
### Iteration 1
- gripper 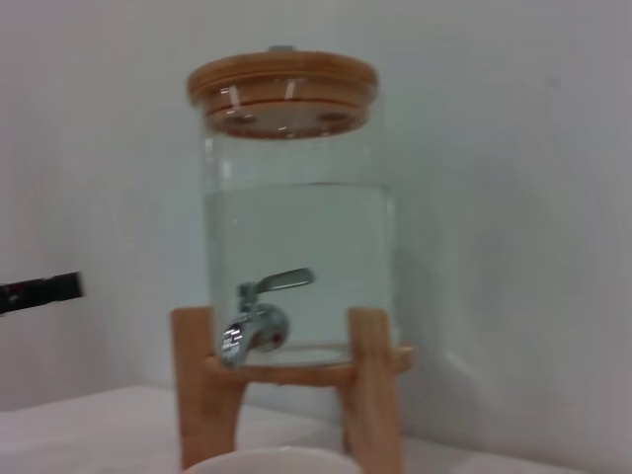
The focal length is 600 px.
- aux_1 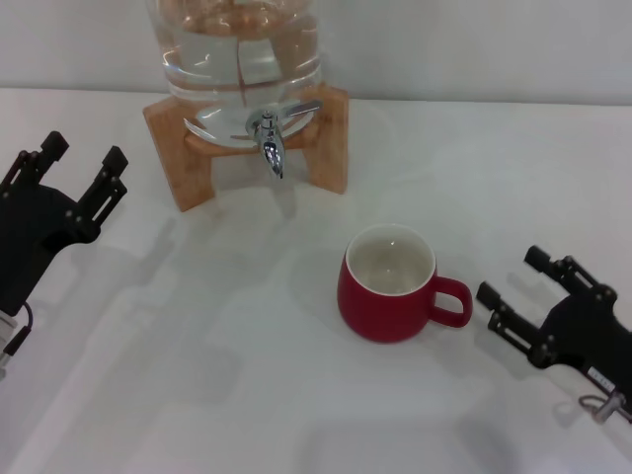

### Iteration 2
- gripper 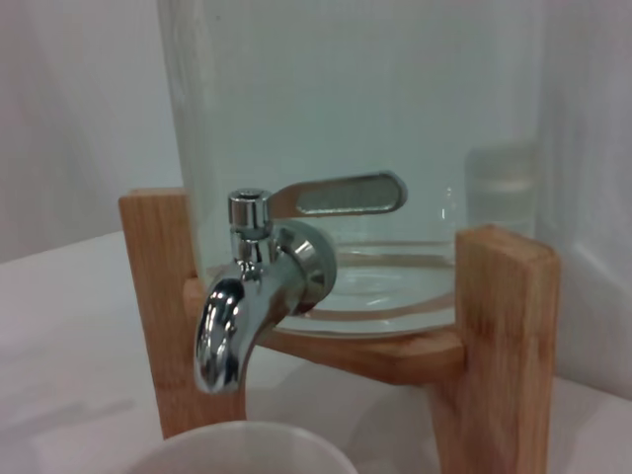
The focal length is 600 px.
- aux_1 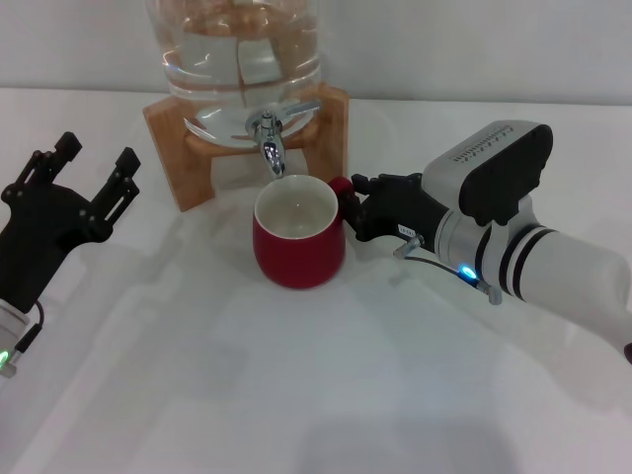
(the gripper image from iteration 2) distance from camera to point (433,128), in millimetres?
221 mm.

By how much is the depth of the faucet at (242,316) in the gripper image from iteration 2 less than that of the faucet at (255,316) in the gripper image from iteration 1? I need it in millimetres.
226 mm.

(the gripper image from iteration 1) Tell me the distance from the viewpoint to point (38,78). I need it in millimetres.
1106 mm.

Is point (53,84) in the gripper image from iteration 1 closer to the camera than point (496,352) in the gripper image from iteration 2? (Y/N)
N.

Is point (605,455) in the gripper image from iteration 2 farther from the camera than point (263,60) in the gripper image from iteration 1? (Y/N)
N.

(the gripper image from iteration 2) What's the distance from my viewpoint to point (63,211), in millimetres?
855 mm.

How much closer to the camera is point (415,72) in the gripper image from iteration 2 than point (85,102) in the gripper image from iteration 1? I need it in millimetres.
793 mm.

